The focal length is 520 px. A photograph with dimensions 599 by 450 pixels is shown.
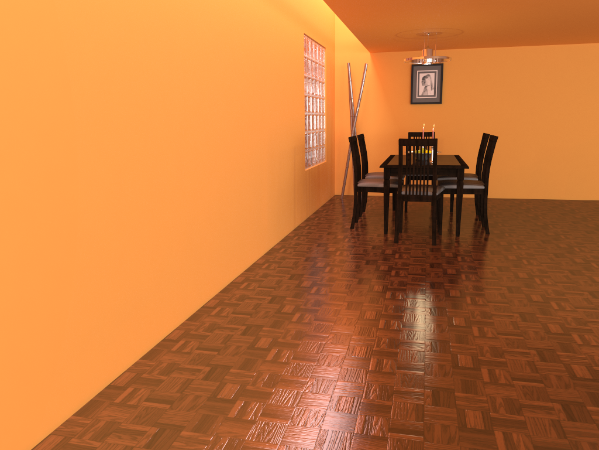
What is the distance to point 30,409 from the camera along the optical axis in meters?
1.54

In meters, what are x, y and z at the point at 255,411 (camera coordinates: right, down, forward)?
(-0.15, 0.62, 1.73)

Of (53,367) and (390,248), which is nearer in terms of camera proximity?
(53,367)

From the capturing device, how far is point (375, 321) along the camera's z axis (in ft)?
8.12

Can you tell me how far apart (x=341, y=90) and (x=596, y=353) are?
4801 millimetres

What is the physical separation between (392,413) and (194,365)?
2.64 ft

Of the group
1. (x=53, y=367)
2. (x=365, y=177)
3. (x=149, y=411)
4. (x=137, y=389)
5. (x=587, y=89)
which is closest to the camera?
(x=53, y=367)

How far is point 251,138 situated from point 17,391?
7.33 ft

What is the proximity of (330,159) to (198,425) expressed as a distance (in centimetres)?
485

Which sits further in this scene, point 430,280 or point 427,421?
point 430,280

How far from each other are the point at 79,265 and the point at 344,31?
5.26m

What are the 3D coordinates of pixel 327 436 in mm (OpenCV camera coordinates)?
(85, 647, 1586)

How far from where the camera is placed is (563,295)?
110 inches

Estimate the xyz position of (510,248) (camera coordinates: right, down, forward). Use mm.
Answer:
(1555, 170, 3825)

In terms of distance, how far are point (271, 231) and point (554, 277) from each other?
6.35 ft

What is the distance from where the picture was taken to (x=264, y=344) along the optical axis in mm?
2246

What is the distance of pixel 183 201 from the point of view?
2468 millimetres

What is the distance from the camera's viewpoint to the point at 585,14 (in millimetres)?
4028

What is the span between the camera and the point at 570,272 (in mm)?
3207

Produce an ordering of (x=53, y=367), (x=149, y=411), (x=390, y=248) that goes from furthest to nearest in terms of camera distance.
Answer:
(x=390, y=248), (x=149, y=411), (x=53, y=367)

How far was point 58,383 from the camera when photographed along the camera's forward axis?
65.0 inches

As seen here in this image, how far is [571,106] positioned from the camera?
579cm

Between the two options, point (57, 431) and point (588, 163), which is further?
point (588, 163)
